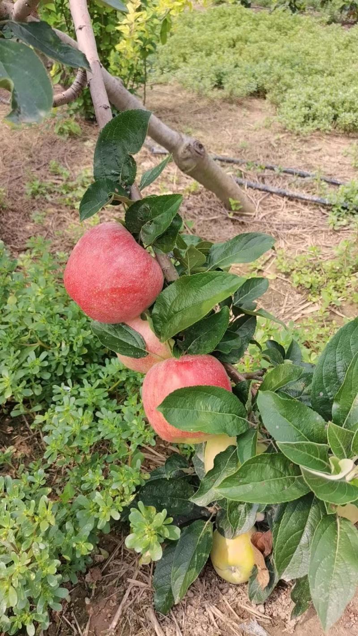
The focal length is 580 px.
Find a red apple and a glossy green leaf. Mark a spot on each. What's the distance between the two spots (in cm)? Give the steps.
Red apple: at (112, 275), depth ≈ 46.5 cm
Glossy green leaf: at (264, 481), depth ≈ 44.4 cm
Offset across the image ≈ 20.0 cm
Depth offset = 46.5 - 44.4 = 2.1 cm
Straight-line distance = √(offset across the image² + depth offset²) = √(20.0² + 2.1²) = 20.1 cm
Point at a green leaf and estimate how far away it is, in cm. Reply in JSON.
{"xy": [205, 410], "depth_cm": 46.9}
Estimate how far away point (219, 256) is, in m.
0.549
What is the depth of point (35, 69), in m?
0.363
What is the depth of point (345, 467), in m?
0.433
